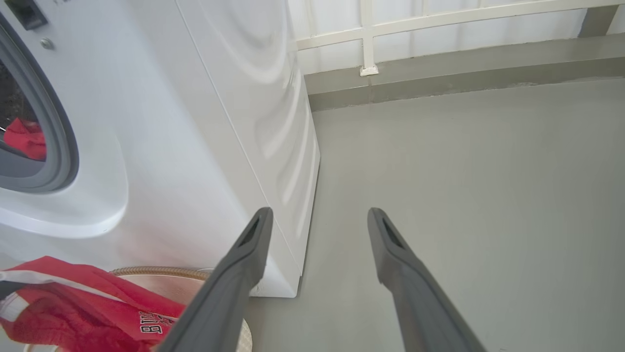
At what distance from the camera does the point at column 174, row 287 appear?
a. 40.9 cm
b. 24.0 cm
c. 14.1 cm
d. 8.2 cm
a. 40.9 cm
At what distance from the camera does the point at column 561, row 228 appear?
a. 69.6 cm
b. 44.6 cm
b. 44.6 cm
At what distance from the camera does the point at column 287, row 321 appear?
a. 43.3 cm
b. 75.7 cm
a. 43.3 cm
